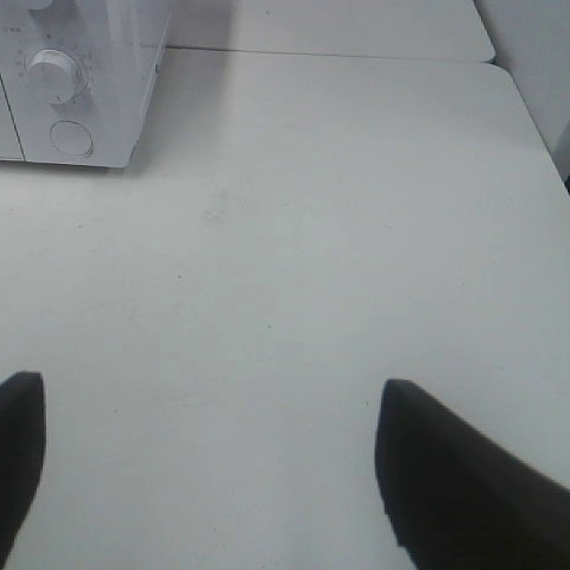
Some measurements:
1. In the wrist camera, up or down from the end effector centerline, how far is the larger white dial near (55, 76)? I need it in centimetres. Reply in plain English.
4.4 cm up in the wrist view.
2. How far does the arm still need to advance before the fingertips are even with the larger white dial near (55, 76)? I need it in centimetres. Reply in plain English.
Still 36.7 cm.
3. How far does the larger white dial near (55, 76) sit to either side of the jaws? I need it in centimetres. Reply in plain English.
Best guess: 11.3 cm to the left.
